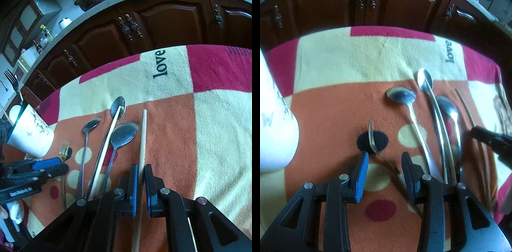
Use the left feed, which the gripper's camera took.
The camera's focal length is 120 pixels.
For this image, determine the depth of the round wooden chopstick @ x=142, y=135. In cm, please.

15

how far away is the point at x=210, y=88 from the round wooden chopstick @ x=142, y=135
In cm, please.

12

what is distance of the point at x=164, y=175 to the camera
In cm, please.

11

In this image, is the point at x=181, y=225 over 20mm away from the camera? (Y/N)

Y.

